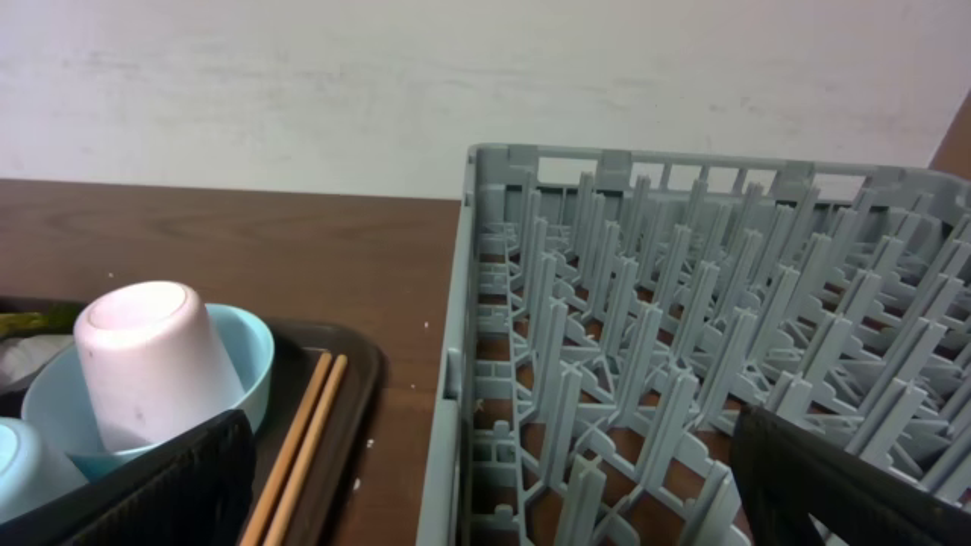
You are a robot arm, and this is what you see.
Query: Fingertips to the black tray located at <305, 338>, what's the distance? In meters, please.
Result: About 0.303 meters.
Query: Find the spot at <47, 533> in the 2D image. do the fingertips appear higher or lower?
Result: Higher.
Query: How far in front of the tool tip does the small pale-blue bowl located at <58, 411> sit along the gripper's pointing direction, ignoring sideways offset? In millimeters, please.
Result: About 128 millimeters.
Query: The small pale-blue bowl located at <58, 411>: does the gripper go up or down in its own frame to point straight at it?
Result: Down.
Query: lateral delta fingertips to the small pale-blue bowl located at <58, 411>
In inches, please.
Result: 8.8 inches left.
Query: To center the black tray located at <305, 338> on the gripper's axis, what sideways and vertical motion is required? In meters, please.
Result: 0.133 meters left, then 0.128 meters down.
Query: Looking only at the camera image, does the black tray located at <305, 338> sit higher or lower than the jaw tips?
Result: Higher.
